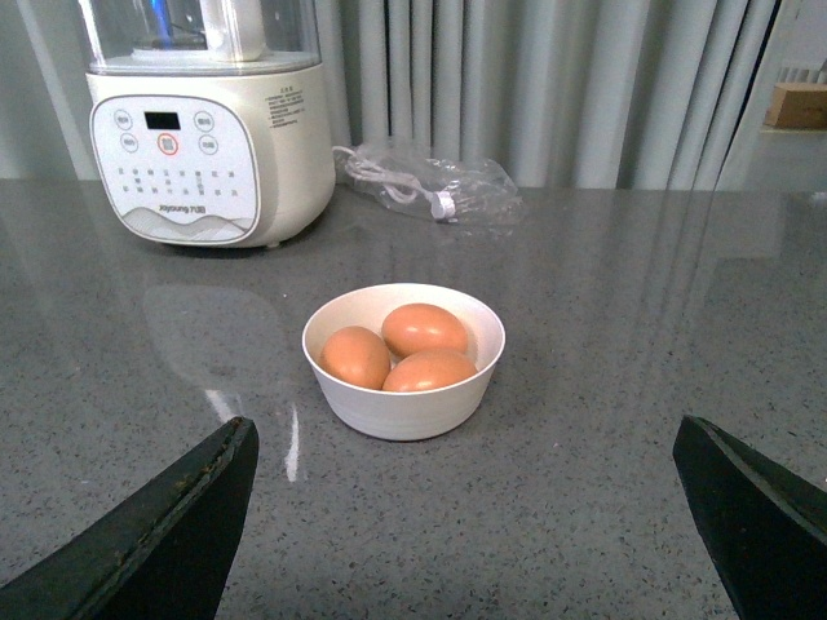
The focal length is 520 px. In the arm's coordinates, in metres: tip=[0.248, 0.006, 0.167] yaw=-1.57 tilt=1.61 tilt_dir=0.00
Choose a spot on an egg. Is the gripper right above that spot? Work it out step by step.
Egg: at (354, 355)
Going straight down, the gripper lands: below the picture
Gap right in the picture: about -0.044 m
Gap up in the picture: about 0.170 m
Picture right, in the arm's axes = (cos(yaw), sin(yaw)) = (cos(-1.57), sin(-1.57)) = (0.001, -1.000)
Picture up, in the arm's axes = (-sin(yaw), cos(yaw)) = (1.000, 0.001)
Move = gap right * picture right + gap up * picture up = -0.044 * (0.001, -1.000) + 0.170 * (1.000, 0.001) = (0.170, 0.044) m
Goal = tip + move = (0.248, 0.006) + (0.170, 0.044) = (0.418, 0.050) m
Distance to move = sqrt(0.170^2 + 0.044^2) = 0.176 m
Lined up (within 0.02 m)? 0.176 >= 0.02, so no
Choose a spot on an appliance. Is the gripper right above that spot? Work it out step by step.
Appliance: at (211, 129)
Going straight down, the gripper lands: below the picture
Gap right in the picture: about -0.180 m
Gap up in the picture: about 0.376 m
Picture right, in the arm's axes = (cos(yaw), sin(yaw)) = (cos(-1.57), sin(-1.57)) = (0.001, -1.000)
Picture up, in the arm's axes = (-sin(yaw), cos(yaw)) = (1.000, 0.001)
Move = gap right * picture right + gap up * picture up = -0.180 * (0.001, -1.000) + 0.376 * (1.000, 0.001) = (0.376, 0.180) m
Goal = tip + move = (0.248, 0.006) + (0.376, 0.180) = (0.624, 0.186) m
Distance to move = sqrt(0.376^2 + 0.180^2) = 0.417 m
Lined up (within 0.02 m)? 0.417 >= 0.02, so no
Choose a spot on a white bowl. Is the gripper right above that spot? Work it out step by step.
White bowl: at (408, 416)
Going straight down, the gripper lands: below the picture
Gap right in the picture: about -0.014 m
Gap up in the picture: about 0.135 m
Picture right, in the arm's axes = (cos(yaw), sin(yaw)) = (cos(-1.57), sin(-1.57)) = (0.001, -1.000)
Picture up, in the arm's axes = (-sin(yaw), cos(yaw)) = (1.000, 0.001)
Move = gap right * picture right + gap up * picture up = -0.014 * (0.001, -1.000) + 0.135 * (1.000, 0.001) = (0.135, 0.014) m
Goal = tip + move = (0.248, 0.006) + (0.135, 0.014) = (0.383, 0.020) m
Distance to move = sqrt(0.135^2 + 0.014^2) = 0.136 m
Lined up (within 0.02 m)? 0.136 >= 0.02, so no
